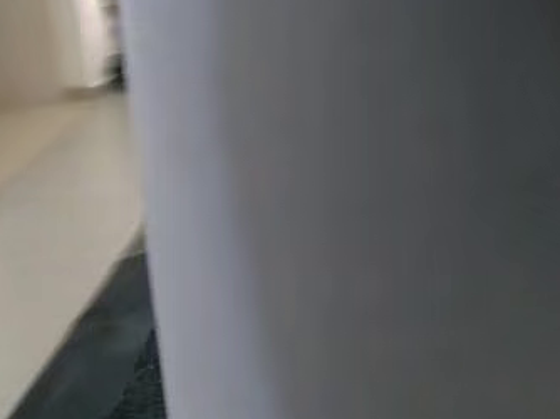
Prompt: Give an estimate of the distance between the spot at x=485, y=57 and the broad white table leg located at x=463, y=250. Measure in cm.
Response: 1.4 centimetres

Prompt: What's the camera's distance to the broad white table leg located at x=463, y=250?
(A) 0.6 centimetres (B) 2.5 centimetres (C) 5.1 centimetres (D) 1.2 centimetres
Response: (C) 5.1 centimetres

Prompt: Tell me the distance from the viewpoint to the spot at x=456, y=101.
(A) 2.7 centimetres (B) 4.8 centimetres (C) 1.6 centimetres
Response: (B) 4.8 centimetres

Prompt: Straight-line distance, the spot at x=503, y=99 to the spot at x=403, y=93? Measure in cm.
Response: 0.7 centimetres

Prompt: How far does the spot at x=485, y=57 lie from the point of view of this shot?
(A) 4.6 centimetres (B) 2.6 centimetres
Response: (A) 4.6 centimetres

